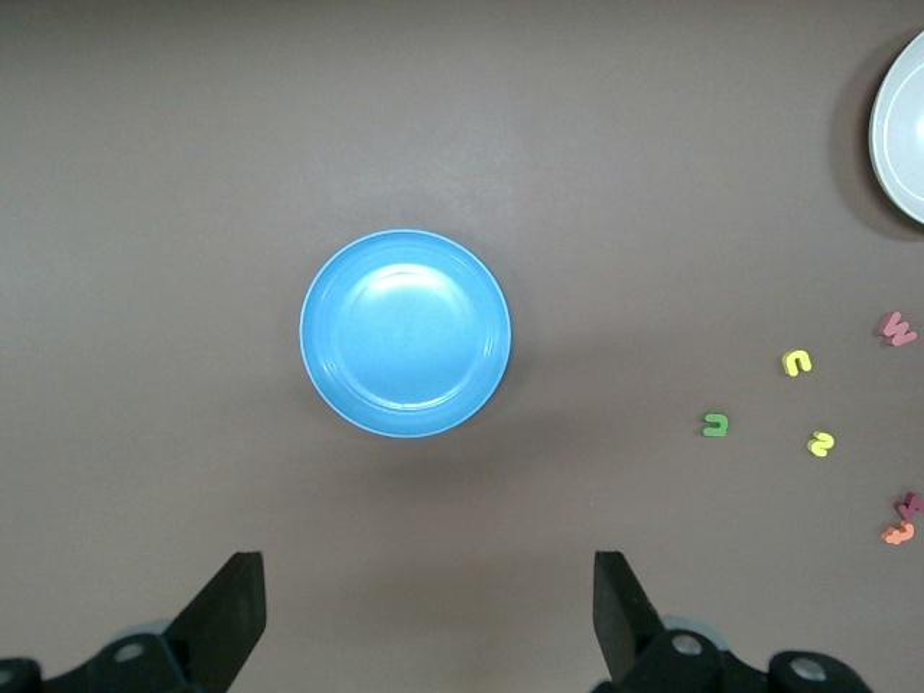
**Question:** How far from the camera would you say the blue plate at (404, 331) is?
**Answer:** 54.5 cm from the camera.

**Question:** The blue plate at (404, 331) on the left side of the tool?
**Answer:** yes

**Question:** In the gripper frame, where vertically is the blue plate at (404, 331) compared with the gripper's line of pointing?
**Answer:** Should be 5.0 cm up.

